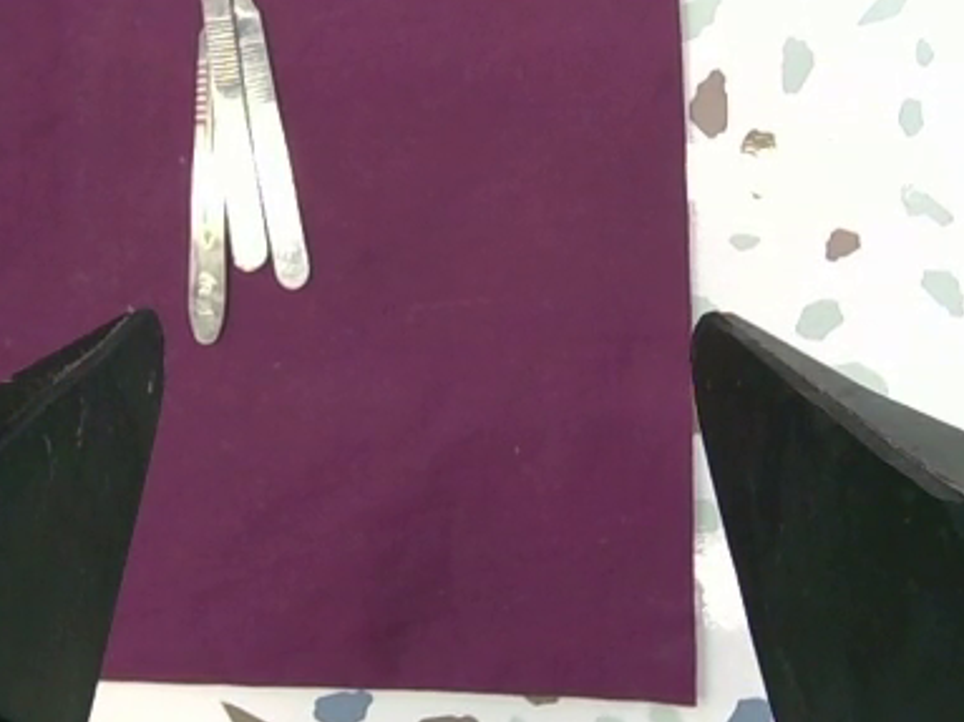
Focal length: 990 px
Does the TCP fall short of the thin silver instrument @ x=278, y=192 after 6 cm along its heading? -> Yes.
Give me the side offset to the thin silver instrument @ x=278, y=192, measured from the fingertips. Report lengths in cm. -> left: 5
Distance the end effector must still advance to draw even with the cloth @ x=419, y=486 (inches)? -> 2
